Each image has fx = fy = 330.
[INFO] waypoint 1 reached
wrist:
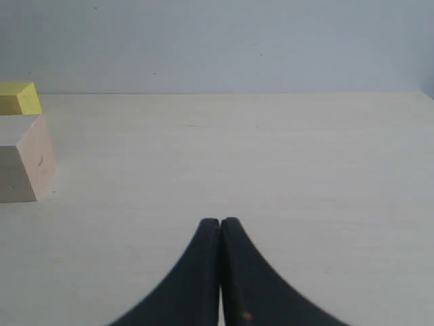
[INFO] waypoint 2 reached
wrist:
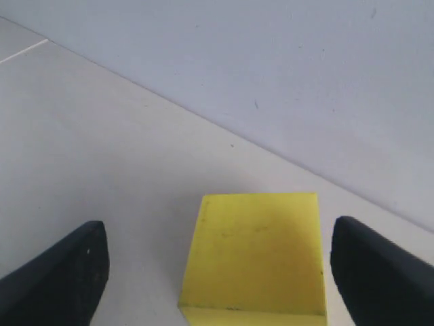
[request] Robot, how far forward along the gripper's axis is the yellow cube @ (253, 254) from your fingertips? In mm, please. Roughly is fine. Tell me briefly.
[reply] Looks like 13 millimeters.
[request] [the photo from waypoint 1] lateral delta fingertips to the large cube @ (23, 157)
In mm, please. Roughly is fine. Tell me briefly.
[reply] 215 millimeters to the left, more or less.
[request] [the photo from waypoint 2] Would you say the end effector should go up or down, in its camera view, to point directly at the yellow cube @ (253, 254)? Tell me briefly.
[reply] Go down to aim at the yellow cube @ (253, 254).
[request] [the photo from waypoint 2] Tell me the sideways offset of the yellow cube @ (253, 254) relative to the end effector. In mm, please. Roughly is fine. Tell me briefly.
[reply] About 14 millimeters to the right, I think.
